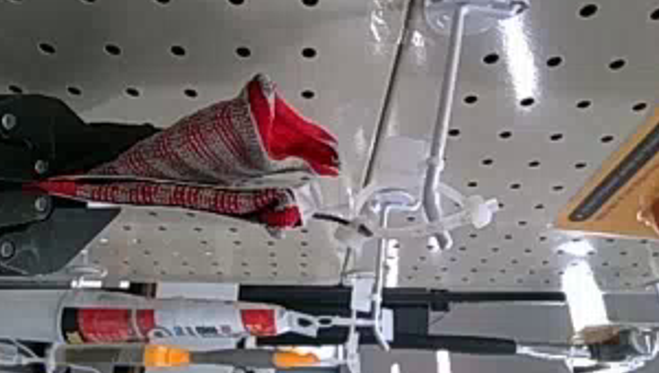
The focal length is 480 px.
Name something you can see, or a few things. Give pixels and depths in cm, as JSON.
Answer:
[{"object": "hook", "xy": [449, 88], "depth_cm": 16.5}]

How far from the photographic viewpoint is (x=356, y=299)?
306 mm

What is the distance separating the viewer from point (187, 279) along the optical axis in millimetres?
504

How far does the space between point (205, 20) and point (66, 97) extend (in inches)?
3.73

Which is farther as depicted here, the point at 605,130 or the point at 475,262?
the point at 475,262

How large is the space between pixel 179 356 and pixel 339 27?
351 mm

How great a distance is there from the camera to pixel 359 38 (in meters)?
0.205

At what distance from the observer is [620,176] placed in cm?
15.0

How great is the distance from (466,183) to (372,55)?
0.140 m

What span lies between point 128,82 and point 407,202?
20.0 cm

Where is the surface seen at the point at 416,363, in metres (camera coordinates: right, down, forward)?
(0.481, 0.988, 2.668)

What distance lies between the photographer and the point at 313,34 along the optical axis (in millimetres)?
202

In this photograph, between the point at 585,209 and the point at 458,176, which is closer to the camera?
the point at 585,209

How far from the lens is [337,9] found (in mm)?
192

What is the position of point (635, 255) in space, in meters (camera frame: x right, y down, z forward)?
(0.277, 0.063, 0.437)

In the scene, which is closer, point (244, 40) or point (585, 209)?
point (585, 209)

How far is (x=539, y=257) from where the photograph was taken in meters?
0.444

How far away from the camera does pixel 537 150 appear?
284 mm
